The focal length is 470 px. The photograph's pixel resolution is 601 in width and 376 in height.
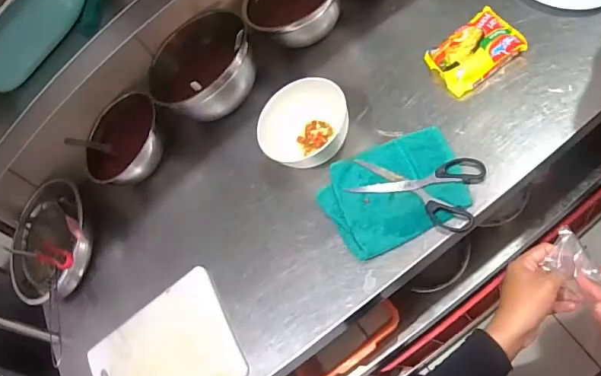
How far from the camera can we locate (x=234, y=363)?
665 mm

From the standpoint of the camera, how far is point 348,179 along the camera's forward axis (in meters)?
0.687

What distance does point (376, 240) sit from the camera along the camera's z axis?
2.062ft

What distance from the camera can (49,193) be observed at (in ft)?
2.886

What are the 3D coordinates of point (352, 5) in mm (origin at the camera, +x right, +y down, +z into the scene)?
(87, -350, 858)

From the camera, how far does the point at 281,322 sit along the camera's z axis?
2.175 ft

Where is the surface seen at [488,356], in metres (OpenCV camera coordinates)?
(0.166, 0.160, 0.392)

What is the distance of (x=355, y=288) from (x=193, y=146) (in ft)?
1.420

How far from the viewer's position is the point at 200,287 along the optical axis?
0.742 metres

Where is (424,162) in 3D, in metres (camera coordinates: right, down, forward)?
(0.175, -0.037, 0.650)

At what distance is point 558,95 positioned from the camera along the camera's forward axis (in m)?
0.613

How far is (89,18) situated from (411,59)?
52.3 centimetres

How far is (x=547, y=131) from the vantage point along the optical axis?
59.6 cm

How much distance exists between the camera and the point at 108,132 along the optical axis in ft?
2.896
